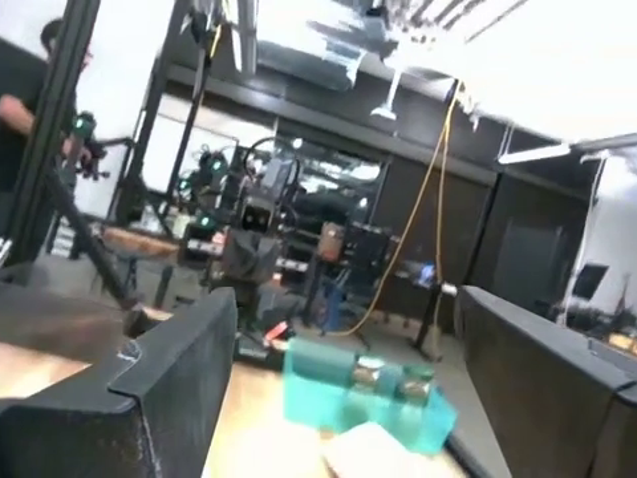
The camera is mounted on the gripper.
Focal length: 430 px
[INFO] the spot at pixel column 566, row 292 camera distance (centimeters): 475
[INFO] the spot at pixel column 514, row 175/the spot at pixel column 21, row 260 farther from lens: spot at pixel column 514, row 175
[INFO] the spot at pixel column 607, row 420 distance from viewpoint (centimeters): 6
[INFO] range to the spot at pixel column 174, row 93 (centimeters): 457
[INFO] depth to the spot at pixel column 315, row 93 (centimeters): 513
